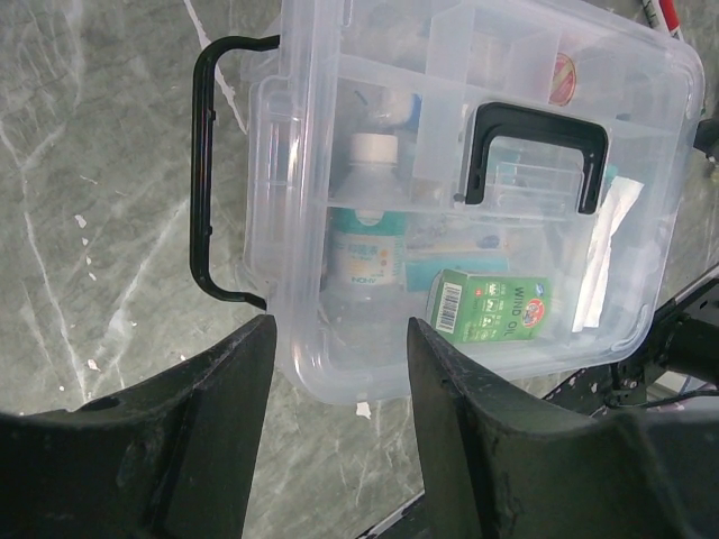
Operator: Roughly how much farther back than pixel (153, 464) is pixel (483, 25) (inches)? No need to be exact.
Robot: About 4 inches
Operator: Is it the case that pixel (495, 357) lies farther from the camera than pixel (374, 346)? (Y/N)
Robot: Y
Operator: Find the depth of pixel (334, 160). Answer in inches. No need to be exact.
Robot: About 6 inches
Operator: Pixel (422, 339) — depth (inches)? No need to be exact.
Robot: About 5 inches
Operator: From where this photo was taken, how far away is pixel (458, 206) (inches)? No need to be exact.
Robot: About 7 inches
Operator: Please determine how far apart pixel (334, 160) and pixel (422, 339) are. Answer in inches. No need to be exact.
Robot: About 3 inches
